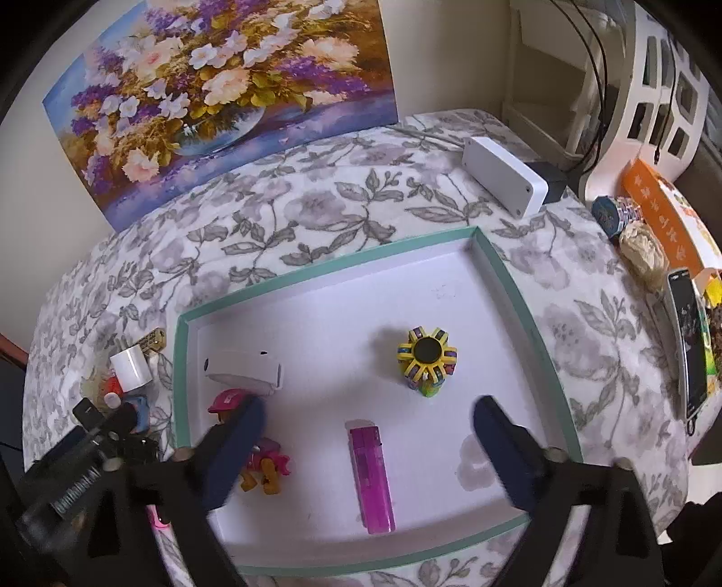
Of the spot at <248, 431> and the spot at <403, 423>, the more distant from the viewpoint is the spot at <403, 423>.
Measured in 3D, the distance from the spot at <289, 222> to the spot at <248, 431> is 26 cm.
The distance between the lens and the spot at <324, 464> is 18 cm.
